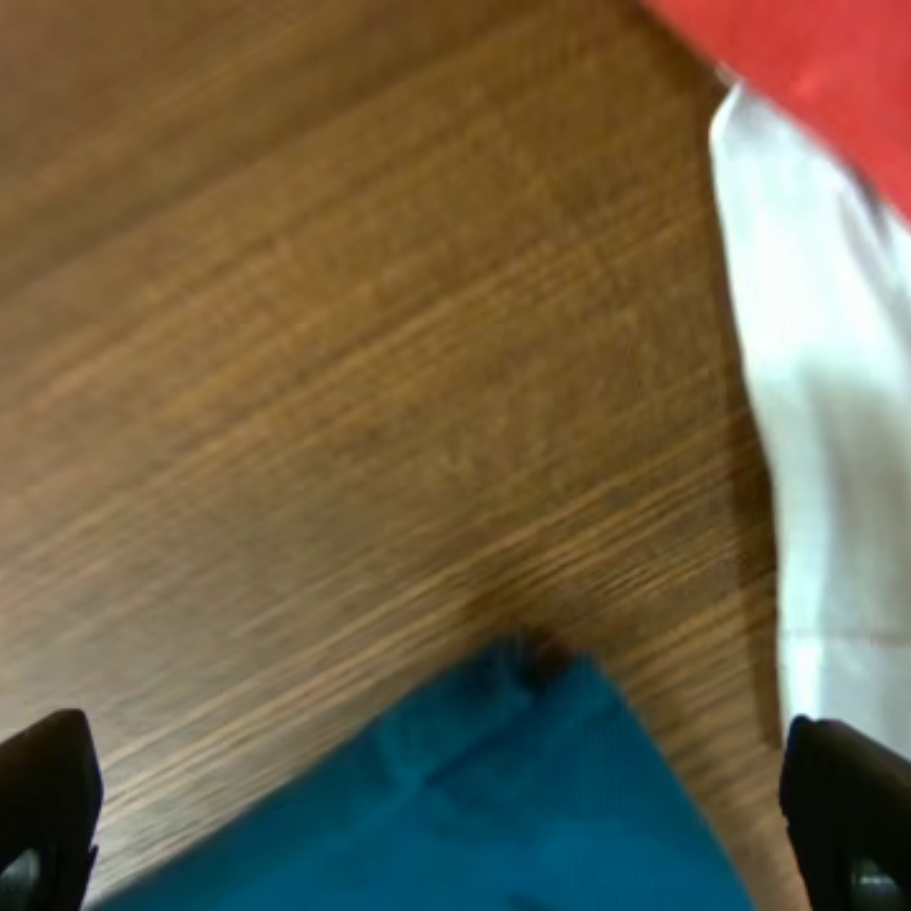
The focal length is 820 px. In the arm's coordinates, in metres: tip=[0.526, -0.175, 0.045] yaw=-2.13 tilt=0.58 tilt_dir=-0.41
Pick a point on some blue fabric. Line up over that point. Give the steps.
Blue fabric: at (502, 800)
Where the gripper would land: (487, 689)
Gap right in the image: about 0.003 m
Gap up in the image: about -0.020 m
Image right, in the arm's axes = (cos(yaw), sin(yaw)) = (cos(-2.13), sin(-2.13)) = (-0.531, -0.848)
Image up, in the arm's axes = (-sin(yaw), cos(yaw)) = (0.848, -0.531)
Move = gap right * image right + gap up * image up = 0.003 * (-0.531, -0.848) + (-0.020) * (0.848, -0.531) = (-0.019, 0.008) m
Goal = tip + move = (0.526, -0.175) + (-0.019, 0.008) = (0.507, -0.167) m
Distance to move = sqrt((-0.019)^2 + 0.008^2) = 0.021 m
Lined up before moving (within 0.02 m)? 0.021 >= 0.02, so no
